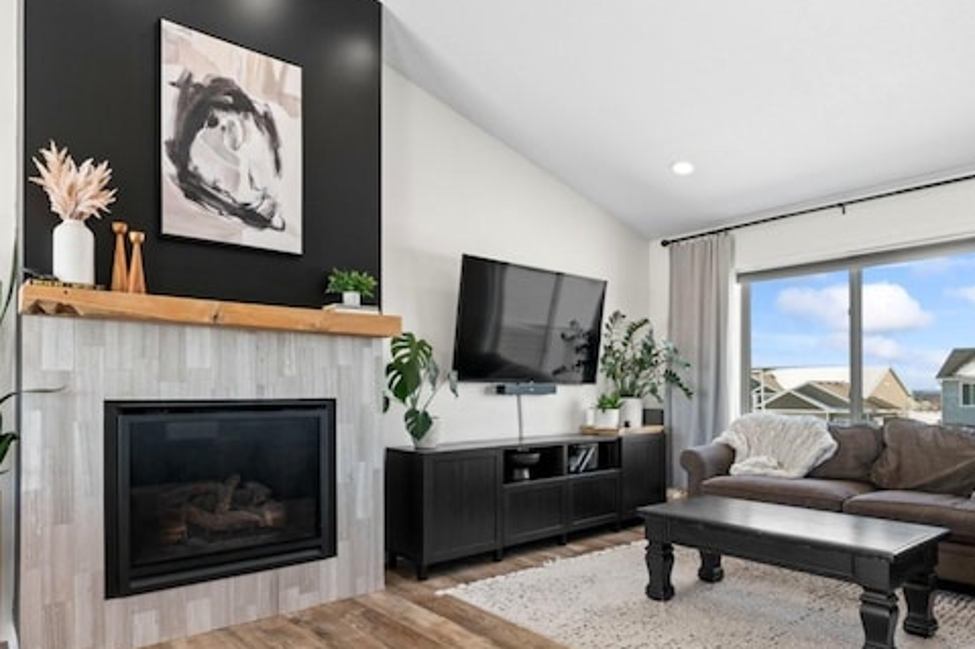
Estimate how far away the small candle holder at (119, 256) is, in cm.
272.1
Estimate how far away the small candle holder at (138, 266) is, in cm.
274.4
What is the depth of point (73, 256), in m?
2.545
